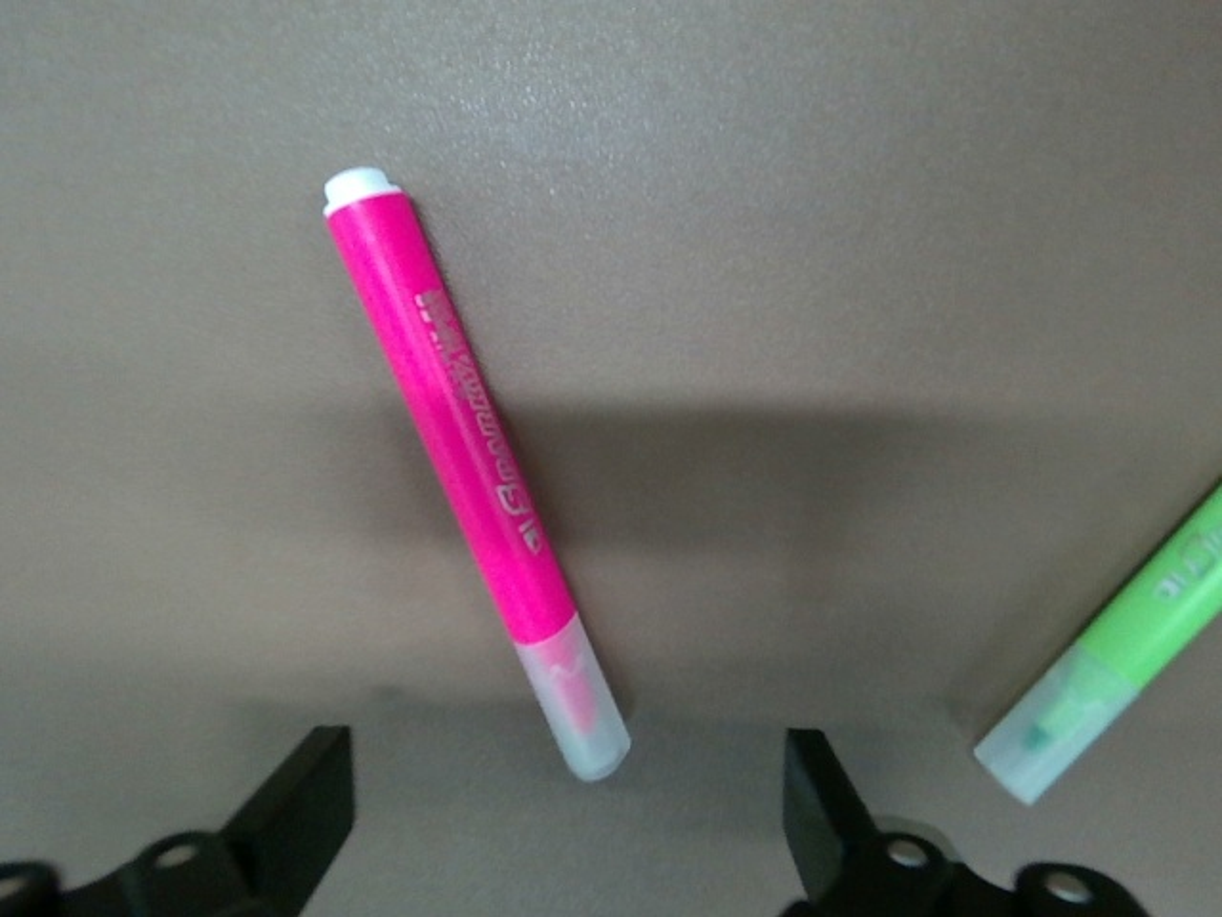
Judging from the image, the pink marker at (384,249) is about 137 mm long.
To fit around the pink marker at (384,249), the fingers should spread 15 mm.
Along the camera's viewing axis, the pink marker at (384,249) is 136 mm out.
